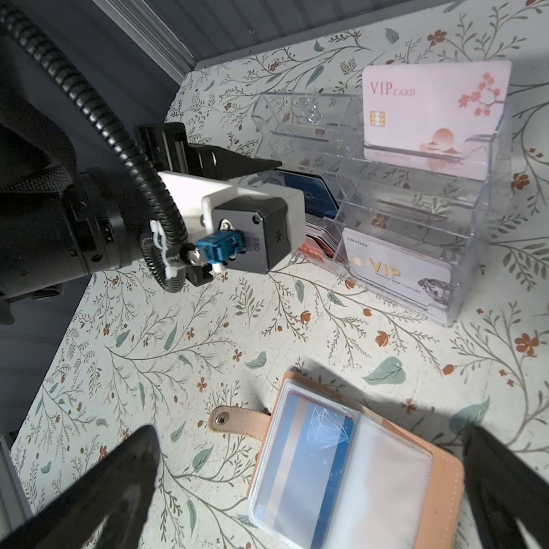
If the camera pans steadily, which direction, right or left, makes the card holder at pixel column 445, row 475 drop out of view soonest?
Left
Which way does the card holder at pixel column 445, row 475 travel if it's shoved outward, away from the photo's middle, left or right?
Right
